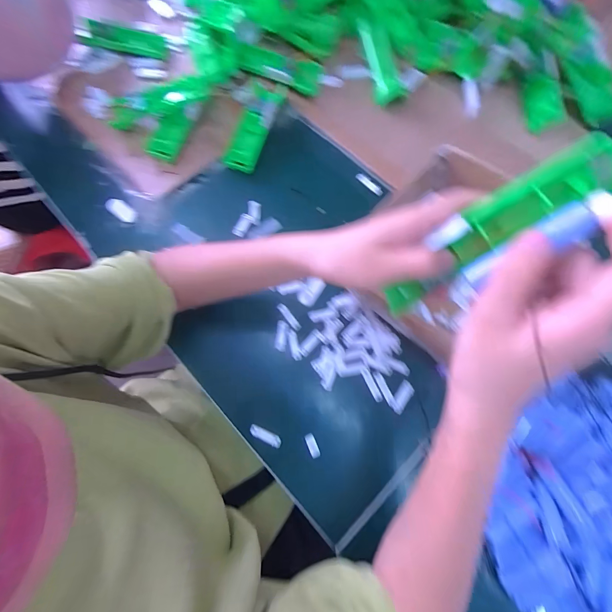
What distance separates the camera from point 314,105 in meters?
0.540

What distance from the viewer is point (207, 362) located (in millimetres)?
440

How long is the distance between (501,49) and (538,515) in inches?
26.42

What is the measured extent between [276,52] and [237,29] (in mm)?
85

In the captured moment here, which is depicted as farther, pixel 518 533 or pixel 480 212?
pixel 518 533

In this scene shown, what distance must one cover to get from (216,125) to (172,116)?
70mm

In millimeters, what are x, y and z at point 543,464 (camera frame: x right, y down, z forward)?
(263, 176, 338)

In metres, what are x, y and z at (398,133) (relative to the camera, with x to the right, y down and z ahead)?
(0.175, -0.327, 0.578)

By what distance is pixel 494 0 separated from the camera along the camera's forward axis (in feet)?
1.606

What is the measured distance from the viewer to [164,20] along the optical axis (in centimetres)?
58.3

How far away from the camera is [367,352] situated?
401 mm

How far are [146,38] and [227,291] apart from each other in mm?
562

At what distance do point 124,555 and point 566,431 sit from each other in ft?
1.430

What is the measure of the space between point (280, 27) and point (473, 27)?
33.7cm

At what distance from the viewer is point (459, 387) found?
0.191 meters

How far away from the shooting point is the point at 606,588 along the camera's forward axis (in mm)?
302

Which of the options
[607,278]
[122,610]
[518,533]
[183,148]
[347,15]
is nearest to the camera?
[607,278]

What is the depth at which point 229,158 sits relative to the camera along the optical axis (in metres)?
0.479

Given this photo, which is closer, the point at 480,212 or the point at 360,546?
the point at 480,212

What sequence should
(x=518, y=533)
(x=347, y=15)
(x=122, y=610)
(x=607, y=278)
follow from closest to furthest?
1. (x=607, y=278)
2. (x=122, y=610)
3. (x=518, y=533)
4. (x=347, y=15)

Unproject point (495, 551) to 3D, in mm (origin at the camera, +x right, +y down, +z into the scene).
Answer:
(199, 258, 320)

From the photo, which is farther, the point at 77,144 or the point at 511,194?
the point at 77,144

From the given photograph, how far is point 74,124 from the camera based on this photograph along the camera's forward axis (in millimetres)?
515
